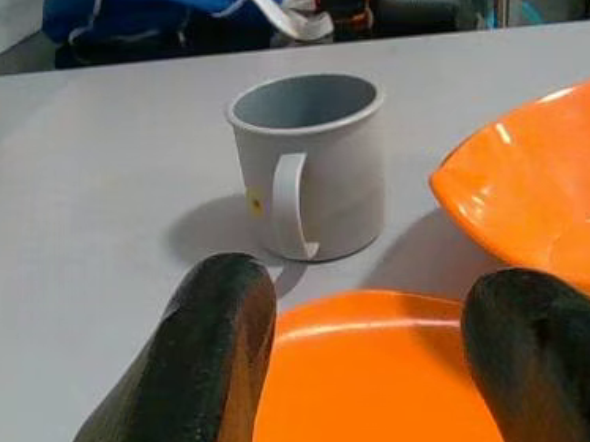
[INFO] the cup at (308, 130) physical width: 7 cm
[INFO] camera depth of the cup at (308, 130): 29 cm
